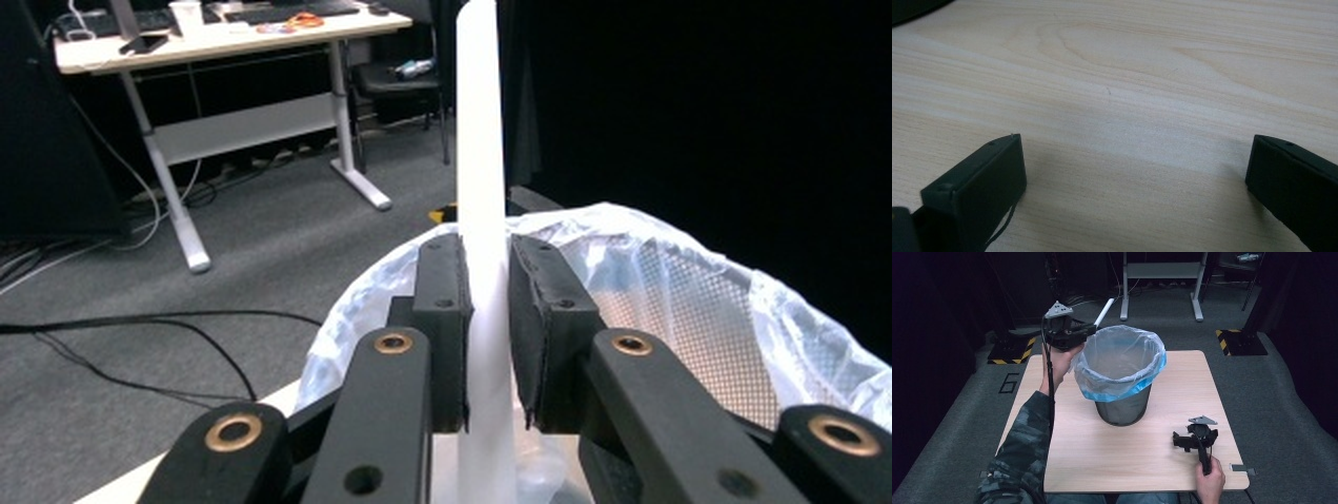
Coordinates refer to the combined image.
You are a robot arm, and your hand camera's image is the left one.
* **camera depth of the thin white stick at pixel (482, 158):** 0.12 m.
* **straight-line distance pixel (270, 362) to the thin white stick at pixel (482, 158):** 1.36 m.
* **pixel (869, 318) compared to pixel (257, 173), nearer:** Pixel (869, 318).
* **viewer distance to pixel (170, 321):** 1.44 m.
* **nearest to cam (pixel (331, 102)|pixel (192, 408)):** Pixel (192, 408).
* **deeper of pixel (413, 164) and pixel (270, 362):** Pixel (413, 164).
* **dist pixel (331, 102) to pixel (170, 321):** 1.13 m.
